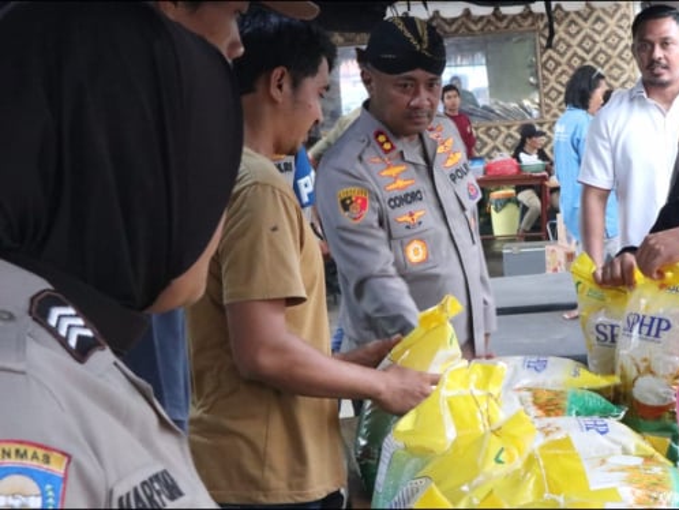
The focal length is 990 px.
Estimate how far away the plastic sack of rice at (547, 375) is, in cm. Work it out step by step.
Edge pixels: (505, 372), (618, 378)
Physical size ~ 22.1 cm
Apparent size = sqrt((618 - 505)**2 + (378 - 372)**2) = 113 px
Depth = focal length * physical size / apparent size = 990 * 22.1 / 113 = 193.6 cm
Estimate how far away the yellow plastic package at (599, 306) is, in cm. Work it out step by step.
Edge pixels: (585, 253), (607, 374)
Physical size ~ 26.2 cm
Apparent size = sqrt((607 - 585)**2 + (374 - 253)**2) = 123 px
Depth = focal length * physical size / apparent size = 990 * 26.2 / 123 = 210.9 cm
